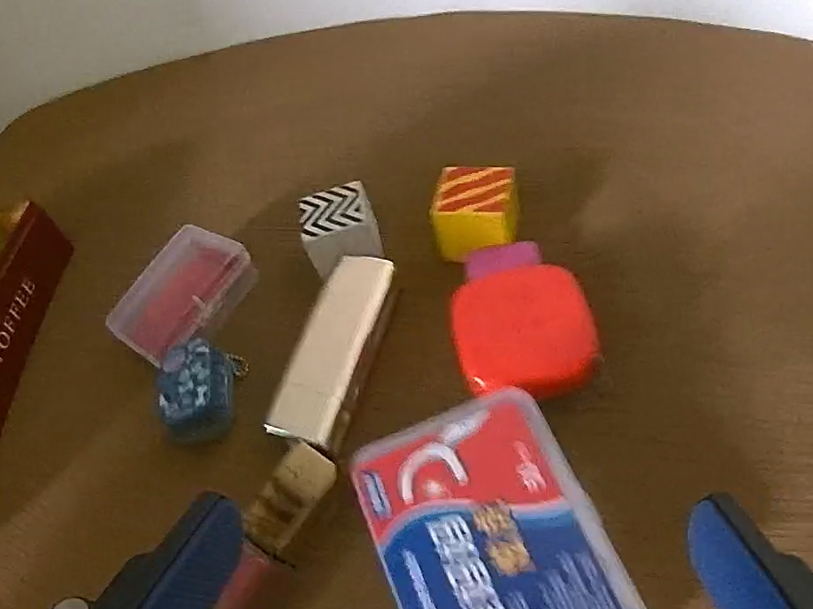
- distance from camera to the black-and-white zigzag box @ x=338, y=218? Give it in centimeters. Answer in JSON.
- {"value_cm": 25}
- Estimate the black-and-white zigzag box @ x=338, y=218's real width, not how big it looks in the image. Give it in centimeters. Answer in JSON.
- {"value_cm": 4}
